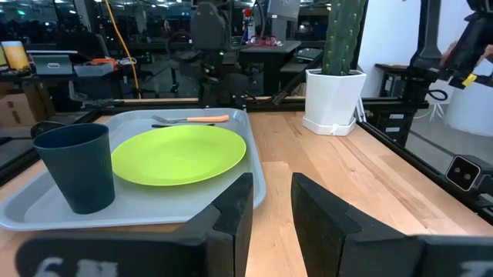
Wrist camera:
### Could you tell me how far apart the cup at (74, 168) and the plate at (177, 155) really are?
7.9 inches.

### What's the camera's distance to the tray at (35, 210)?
13.4 inches.

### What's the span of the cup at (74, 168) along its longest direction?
4.7 inches.

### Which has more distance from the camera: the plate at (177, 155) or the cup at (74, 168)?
The plate.

